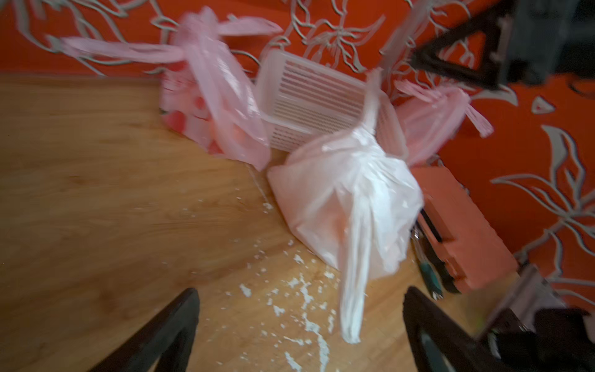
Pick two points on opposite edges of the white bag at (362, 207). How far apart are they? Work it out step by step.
Actual size ≈ 20.9 cm
Opposite edges: (292, 232), (419, 188)
Size in pixels = √((419 − 292)² + (232 − 188)²) = 134 px
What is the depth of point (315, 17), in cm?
57.0
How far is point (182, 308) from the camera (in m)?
0.08
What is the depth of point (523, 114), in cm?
52.6
